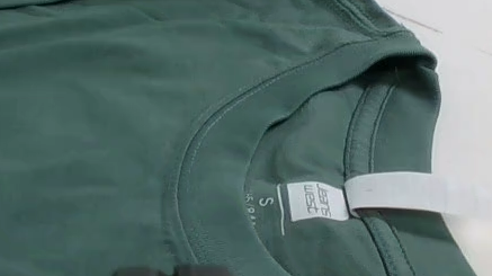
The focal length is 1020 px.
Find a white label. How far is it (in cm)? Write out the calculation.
Position in the image: (315, 199)
Edges: (289, 201), (345, 200)
Apparent span = sqrt((345 - 289)^2 + (201 - 200)^2) = 56 px
Physical span ≈ 1.9 cm
Distance = focal length * physical span / apparent span = 1020 * 1.9 / 56 = 34.6 cm
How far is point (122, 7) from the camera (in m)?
0.457
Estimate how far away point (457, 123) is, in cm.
38.9
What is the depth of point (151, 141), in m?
0.383
